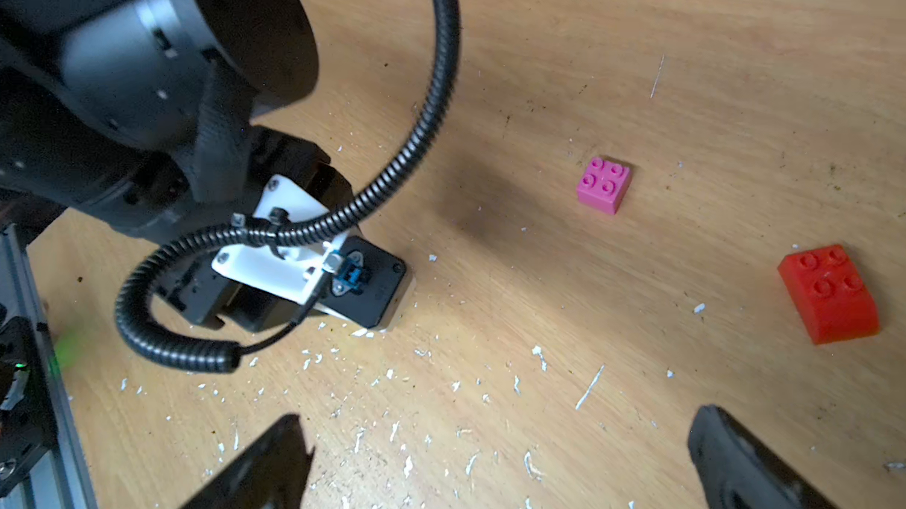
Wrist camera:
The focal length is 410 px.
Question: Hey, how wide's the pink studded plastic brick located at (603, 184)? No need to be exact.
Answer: 33 mm

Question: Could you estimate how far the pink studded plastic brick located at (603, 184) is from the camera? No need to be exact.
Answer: 307 mm

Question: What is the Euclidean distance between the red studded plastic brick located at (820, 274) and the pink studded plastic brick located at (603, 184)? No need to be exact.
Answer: 139 mm

